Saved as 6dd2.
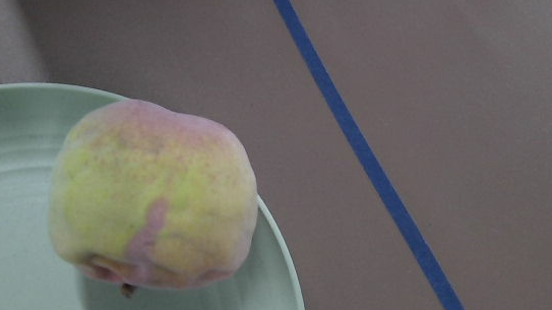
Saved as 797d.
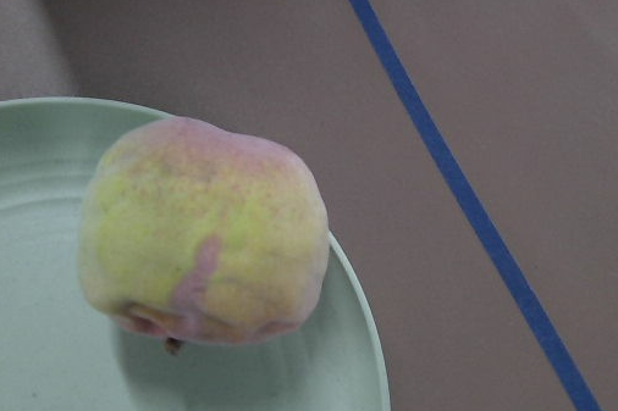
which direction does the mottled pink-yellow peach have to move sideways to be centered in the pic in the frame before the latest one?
Right.
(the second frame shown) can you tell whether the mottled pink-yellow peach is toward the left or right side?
Left.
